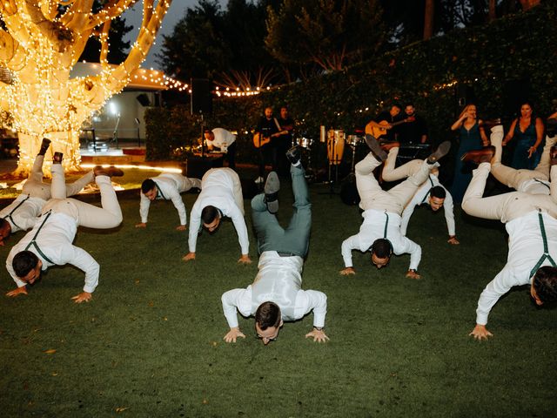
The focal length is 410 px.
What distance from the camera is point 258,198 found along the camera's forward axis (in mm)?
4484

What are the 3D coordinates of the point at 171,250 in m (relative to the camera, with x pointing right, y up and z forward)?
(-1.55, -0.60, 5.89)

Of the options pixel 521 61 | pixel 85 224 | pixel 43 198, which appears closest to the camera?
pixel 85 224

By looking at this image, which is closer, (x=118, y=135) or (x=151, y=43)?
(x=151, y=43)

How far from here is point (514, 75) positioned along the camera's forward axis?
26.2ft

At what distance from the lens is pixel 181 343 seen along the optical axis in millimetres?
3645

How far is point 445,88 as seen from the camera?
9.11 m

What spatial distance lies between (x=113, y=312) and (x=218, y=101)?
1306cm

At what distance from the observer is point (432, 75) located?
9.40m

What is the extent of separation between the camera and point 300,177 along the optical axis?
459 cm

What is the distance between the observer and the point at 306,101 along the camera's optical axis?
1269cm

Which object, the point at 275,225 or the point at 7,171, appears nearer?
the point at 275,225

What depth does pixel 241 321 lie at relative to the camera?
4070mm

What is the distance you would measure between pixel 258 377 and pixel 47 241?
2.59 m

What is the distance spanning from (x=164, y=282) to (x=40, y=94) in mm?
7997

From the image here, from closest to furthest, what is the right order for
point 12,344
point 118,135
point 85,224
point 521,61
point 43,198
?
point 12,344 < point 85,224 < point 43,198 < point 521,61 < point 118,135

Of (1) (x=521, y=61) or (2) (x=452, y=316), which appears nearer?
(2) (x=452, y=316)

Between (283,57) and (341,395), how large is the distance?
66.7 ft

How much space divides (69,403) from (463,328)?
3379 millimetres

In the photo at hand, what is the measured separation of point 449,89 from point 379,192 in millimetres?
5142

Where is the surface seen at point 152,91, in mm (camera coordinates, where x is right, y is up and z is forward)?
(-6662, 6247, 21516)

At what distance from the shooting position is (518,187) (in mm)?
4824

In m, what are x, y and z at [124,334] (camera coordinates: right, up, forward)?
(-1.42, -1.17, 3.77)
